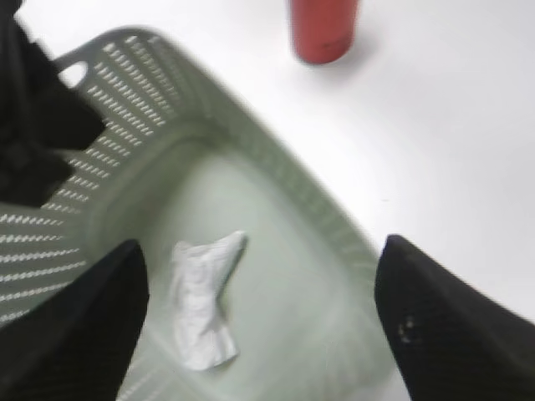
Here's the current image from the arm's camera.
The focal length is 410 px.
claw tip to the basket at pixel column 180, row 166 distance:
235 mm
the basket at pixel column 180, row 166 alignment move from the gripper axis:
66 mm to the left; 54 mm down
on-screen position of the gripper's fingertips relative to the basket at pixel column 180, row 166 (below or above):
below
